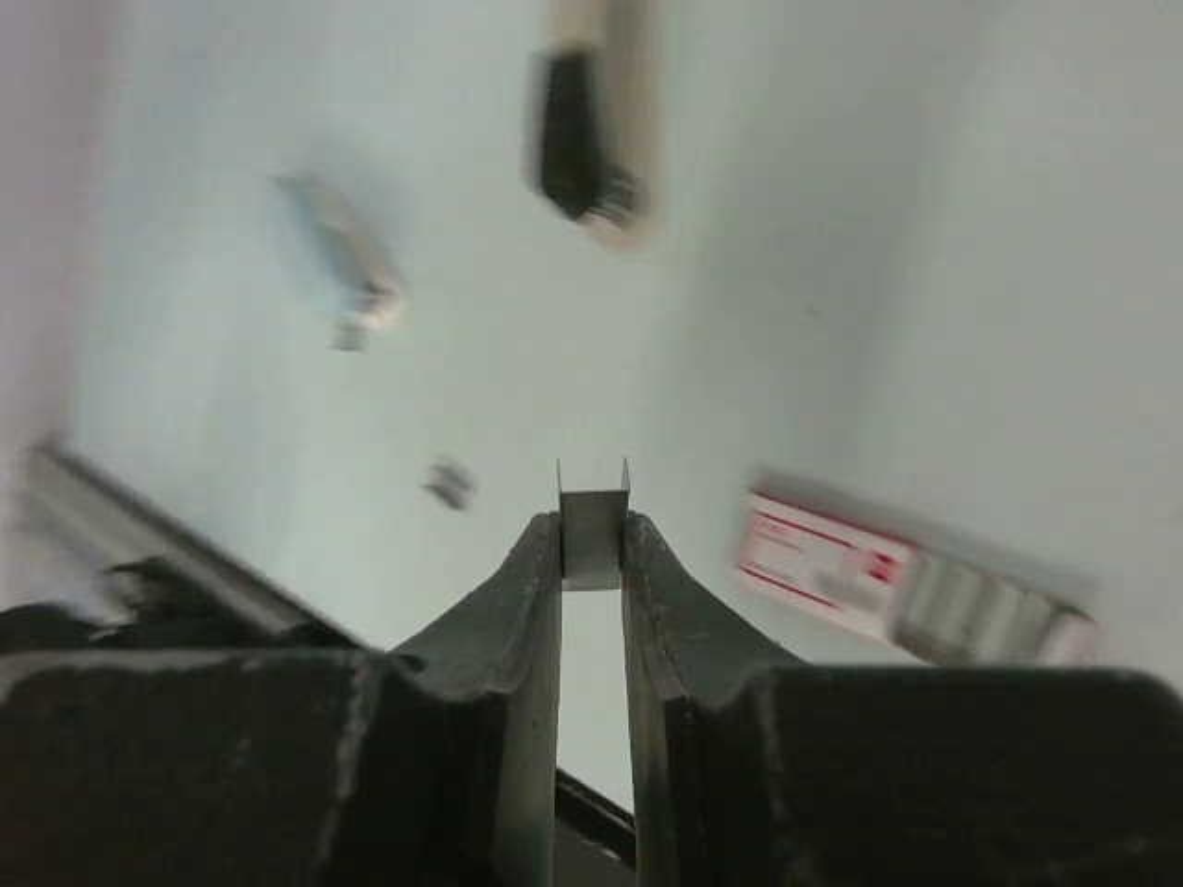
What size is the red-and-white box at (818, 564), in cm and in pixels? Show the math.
True span ≈ 6.5 cm
Opposite edges: (743, 540), (903, 592)
Span in the image = √((903 - 743)² + (592 - 540)²) = 168 px
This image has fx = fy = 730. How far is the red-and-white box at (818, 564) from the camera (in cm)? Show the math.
Distance = focal length × true span / span in the image = 730 × 6.5 / 168 = 28.2 cm
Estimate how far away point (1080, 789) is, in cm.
3.1
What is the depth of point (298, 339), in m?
0.477
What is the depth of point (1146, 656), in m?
0.241
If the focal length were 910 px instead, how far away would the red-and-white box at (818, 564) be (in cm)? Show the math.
Distance = focal length × true span / span in the image = 910 × 6.5 / 168 = 35.2 cm
